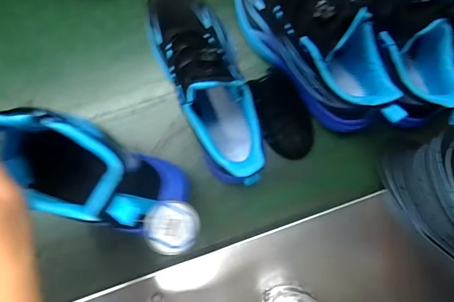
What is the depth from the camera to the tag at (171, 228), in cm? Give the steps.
Opposite edges: (142, 228), (200, 228)
Actual size across the view ≈ 5.5 cm
Size in pixels = 200 - 142 = 58 px
Focal length ≈ 360 px
Depth = focal length · actual size / size in pixels = 360 · 5.5 / 58 = 34.1 cm
